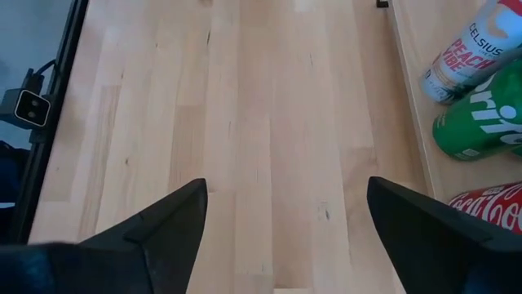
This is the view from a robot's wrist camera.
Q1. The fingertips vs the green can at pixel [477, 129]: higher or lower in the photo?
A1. lower

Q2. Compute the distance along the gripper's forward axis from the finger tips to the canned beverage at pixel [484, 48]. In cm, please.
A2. 15.4 cm

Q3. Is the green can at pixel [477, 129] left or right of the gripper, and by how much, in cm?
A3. 18.9 cm right

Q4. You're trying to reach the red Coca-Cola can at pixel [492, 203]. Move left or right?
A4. right

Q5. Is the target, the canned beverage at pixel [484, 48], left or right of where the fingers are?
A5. right

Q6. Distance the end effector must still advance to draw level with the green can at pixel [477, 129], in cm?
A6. 13.5 cm

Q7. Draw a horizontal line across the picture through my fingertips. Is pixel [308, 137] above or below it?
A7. above

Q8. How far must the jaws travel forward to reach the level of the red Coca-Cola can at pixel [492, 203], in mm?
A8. 90 mm

